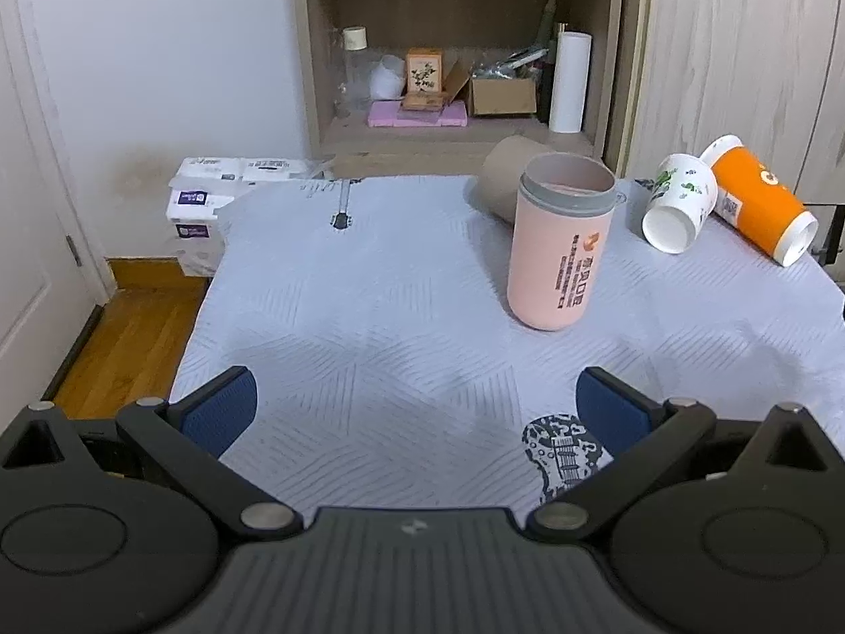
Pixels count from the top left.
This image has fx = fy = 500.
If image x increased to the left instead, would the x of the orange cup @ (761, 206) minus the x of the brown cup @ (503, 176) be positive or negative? Negative.
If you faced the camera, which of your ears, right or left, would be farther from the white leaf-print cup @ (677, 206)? Right.
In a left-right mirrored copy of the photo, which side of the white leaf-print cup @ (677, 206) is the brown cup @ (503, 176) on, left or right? Right.
